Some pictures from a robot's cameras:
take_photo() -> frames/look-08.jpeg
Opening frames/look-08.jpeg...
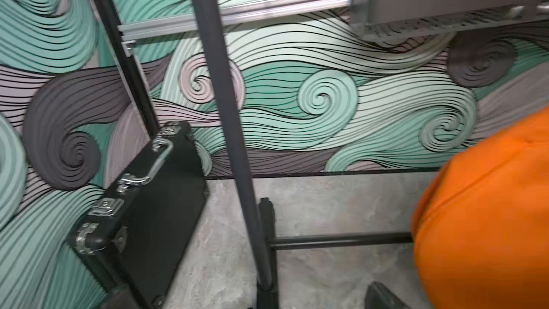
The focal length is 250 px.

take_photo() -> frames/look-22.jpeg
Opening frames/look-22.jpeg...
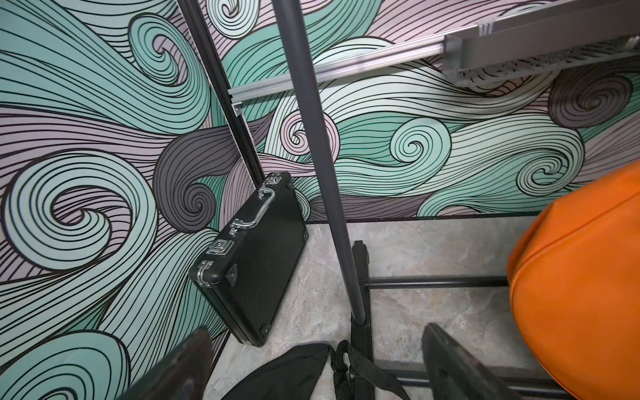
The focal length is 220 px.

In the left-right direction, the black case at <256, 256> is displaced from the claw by 11 centimetres to the left.
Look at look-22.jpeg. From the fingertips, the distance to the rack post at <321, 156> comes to 17 centimetres.
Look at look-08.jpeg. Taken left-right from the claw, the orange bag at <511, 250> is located 26 centimetres to the right.
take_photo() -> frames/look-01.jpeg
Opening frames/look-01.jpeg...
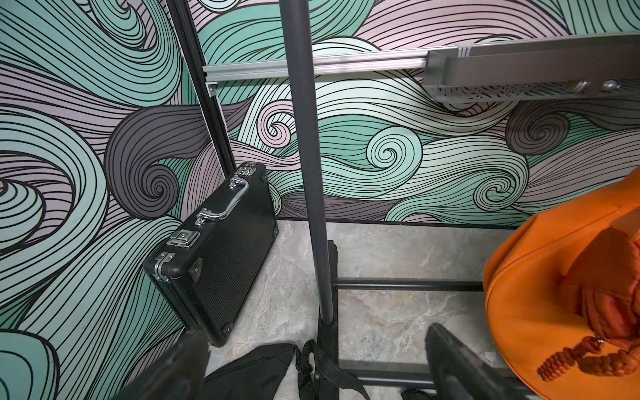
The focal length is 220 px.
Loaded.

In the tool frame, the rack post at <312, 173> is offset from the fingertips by 0 centimetres to the left, 1 centimetre up and 16 centimetres forward.
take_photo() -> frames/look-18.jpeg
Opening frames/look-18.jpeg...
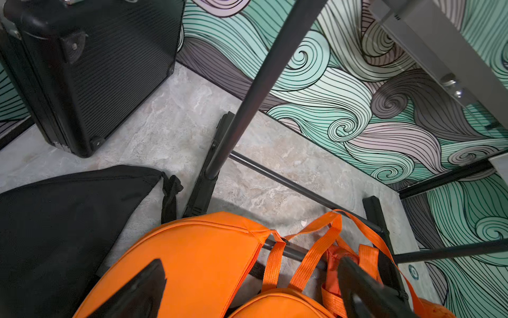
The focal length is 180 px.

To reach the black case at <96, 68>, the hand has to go left.
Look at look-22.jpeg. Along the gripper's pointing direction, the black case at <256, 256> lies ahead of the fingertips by 26 centimetres.
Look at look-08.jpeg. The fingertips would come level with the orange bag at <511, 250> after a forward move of 12 centimetres.
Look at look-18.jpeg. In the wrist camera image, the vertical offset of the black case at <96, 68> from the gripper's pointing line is 9 centimetres up.
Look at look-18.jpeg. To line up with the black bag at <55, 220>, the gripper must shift left.
